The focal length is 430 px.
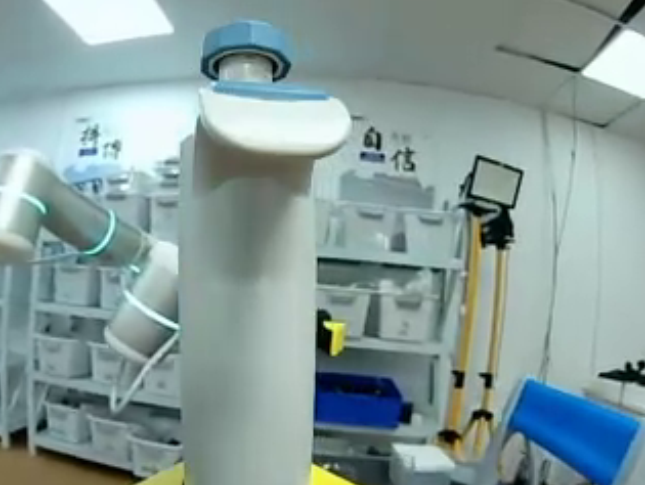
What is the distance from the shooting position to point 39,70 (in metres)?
2.518

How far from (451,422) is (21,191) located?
1.964m

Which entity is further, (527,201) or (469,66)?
(527,201)

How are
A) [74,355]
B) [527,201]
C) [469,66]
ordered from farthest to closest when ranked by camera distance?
[527,201]
[469,66]
[74,355]

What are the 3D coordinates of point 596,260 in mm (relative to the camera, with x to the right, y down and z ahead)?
(1979, 45, 2649)

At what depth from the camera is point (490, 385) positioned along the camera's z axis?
2.082 metres

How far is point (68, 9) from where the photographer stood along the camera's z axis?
73.36 inches

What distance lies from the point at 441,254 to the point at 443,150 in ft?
3.118

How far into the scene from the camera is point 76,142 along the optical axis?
2.791m

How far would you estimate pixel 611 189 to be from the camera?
2734 millimetres

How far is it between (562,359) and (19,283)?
3652 millimetres

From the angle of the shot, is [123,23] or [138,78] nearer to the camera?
[123,23]

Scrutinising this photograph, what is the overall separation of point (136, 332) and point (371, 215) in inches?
67.12

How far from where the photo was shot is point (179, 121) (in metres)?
2.800

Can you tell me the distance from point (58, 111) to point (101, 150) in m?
0.610

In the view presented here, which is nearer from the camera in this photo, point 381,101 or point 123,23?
point 123,23

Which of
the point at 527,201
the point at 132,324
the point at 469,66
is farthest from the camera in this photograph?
the point at 527,201

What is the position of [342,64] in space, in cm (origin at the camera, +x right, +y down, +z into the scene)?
(16.7, -116.7, 266.8)

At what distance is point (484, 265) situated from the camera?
2.591 meters

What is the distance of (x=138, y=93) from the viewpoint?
2.847 m

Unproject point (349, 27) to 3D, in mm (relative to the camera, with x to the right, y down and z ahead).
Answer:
(193, -1231, 2261)

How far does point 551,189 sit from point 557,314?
840 mm

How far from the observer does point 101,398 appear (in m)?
2.300
